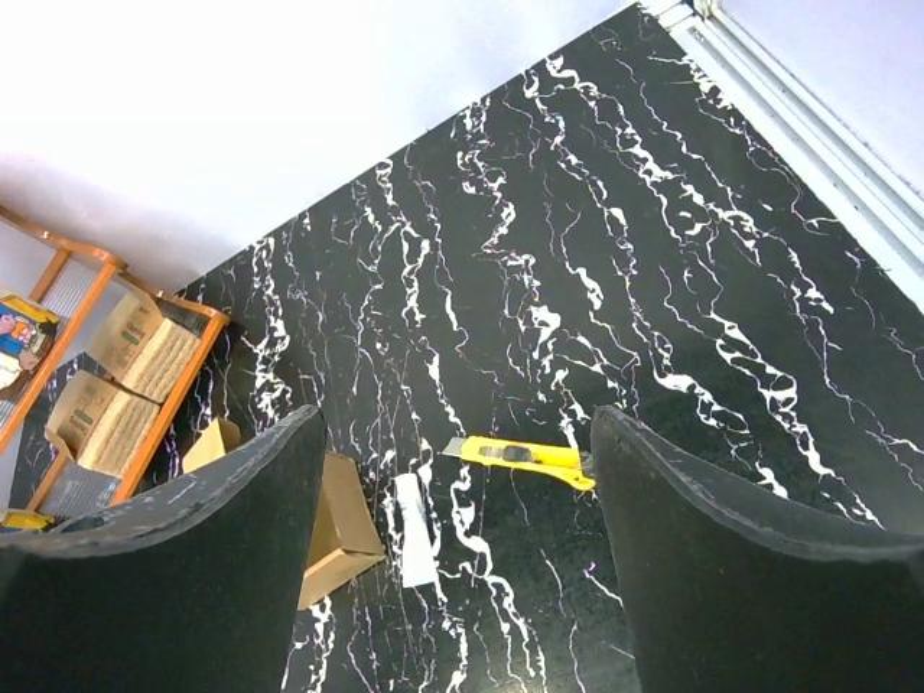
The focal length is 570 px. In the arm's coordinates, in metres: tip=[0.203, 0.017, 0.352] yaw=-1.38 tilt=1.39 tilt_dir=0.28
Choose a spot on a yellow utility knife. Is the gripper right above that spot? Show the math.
Yellow utility knife: at (569, 465)
Spot straight below the gripper: (679, 570)
Gap right in the picture ≈ -0.074 m
Gap up in the picture ≈ 0.089 m
Picture right, in the arm's axes = (cos(yaw), sin(yaw)) = (cos(-1.38), sin(-1.38)) = (0.190, -0.982)
Picture up, in the arm's axes = (-sin(yaw), cos(yaw)) = (0.982, 0.190)
Move = gap right × picture right + gap up × picture up = -0.074 × (0.190, -0.982) + 0.089 × (0.982, 0.190) = (0.073, 0.090) m
Goal = tip + move = (0.203, 0.017) + (0.073, 0.090) = (0.276, 0.107) m
Distance to move = √(0.073² + 0.090²) = 0.116 m
Lined up (within 0.02 m)? 0.116 ≥ 0.02, so no
